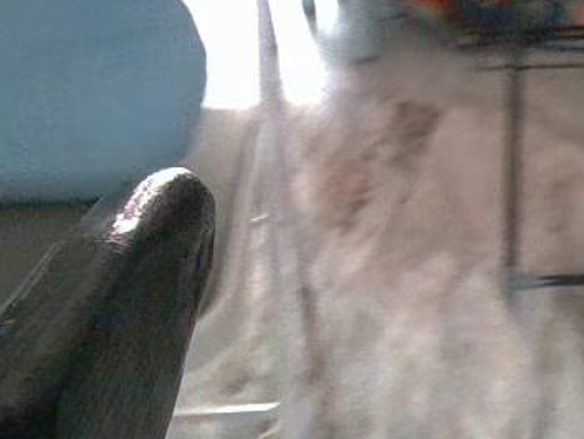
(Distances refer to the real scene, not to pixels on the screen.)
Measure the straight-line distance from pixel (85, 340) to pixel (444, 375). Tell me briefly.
The distance is about 90.2cm.
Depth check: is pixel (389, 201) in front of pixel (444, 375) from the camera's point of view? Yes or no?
No
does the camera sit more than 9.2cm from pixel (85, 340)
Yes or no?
No
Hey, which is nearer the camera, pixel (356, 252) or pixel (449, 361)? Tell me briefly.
Going with pixel (449, 361).
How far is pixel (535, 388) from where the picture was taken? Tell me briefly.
Around 88.4cm.
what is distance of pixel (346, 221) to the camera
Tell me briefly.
115.8cm, roughly.
